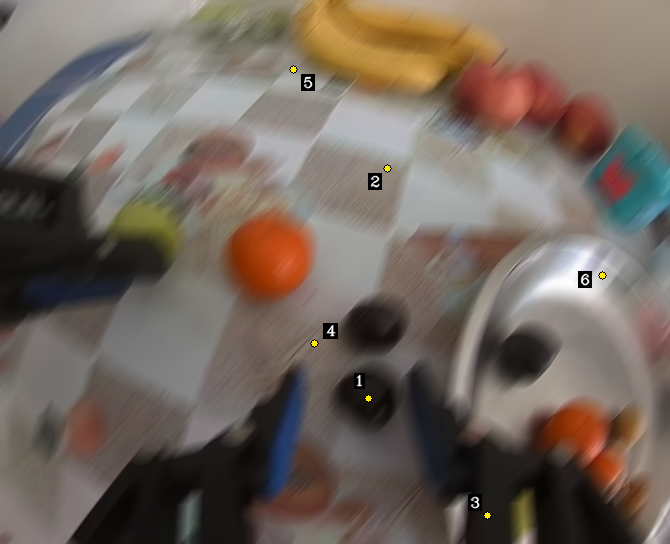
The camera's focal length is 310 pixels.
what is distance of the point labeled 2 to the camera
19.8 cm.
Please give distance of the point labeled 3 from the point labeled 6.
20.5 cm.
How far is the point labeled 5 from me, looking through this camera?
26.5 cm.
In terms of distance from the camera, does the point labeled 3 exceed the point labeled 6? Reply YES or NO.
NO.
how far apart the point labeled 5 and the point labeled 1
30.3 cm.
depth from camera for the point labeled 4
14.2 cm.
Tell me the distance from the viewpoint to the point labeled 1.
11.4 cm.
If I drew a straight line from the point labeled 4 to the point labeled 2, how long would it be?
12.6 cm.
